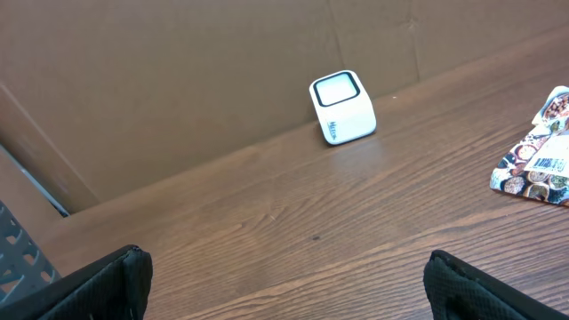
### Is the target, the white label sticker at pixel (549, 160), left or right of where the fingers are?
right

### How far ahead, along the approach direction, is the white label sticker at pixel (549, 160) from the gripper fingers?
approx. 7 in

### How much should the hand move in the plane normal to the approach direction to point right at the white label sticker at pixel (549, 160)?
10 in right; 2 in down

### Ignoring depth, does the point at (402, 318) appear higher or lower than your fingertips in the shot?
lower

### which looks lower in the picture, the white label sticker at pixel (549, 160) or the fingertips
the fingertips

